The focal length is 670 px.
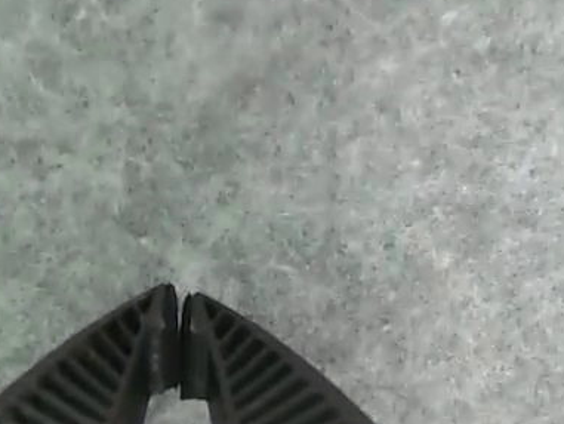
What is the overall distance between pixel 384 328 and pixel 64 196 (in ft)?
0.23

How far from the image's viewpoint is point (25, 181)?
12.6 cm

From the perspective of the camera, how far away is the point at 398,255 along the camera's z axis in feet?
0.47

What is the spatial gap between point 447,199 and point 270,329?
0.05 m

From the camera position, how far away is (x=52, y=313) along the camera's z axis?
0.415ft

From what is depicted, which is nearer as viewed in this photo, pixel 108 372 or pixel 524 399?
pixel 108 372

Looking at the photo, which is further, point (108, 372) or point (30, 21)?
point (30, 21)

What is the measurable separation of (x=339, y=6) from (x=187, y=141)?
43 mm

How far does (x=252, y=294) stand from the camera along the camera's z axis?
0.445 ft

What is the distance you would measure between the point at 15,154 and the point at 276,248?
0.06 metres

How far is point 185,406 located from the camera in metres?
0.13

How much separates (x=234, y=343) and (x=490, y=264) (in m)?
0.06

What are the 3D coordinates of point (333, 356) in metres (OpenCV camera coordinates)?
(0.011, 0.030, 0.139)

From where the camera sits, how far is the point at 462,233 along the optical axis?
146 millimetres

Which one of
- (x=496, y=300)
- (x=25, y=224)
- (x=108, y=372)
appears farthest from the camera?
(x=496, y=300)

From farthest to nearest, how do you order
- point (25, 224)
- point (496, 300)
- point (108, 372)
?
point (496, 300)
point (25, 224)
point (108, 372)

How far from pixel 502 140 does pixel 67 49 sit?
93mm

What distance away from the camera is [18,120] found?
12.7cm

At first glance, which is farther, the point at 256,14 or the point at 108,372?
the point at 256,14

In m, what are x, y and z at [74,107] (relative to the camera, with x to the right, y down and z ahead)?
(-0.041, -0.021, 0.129)

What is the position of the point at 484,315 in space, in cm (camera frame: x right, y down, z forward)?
(4.3, 2.2, 14.6)

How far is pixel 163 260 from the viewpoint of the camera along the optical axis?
5.19 inches

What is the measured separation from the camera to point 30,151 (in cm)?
12.7
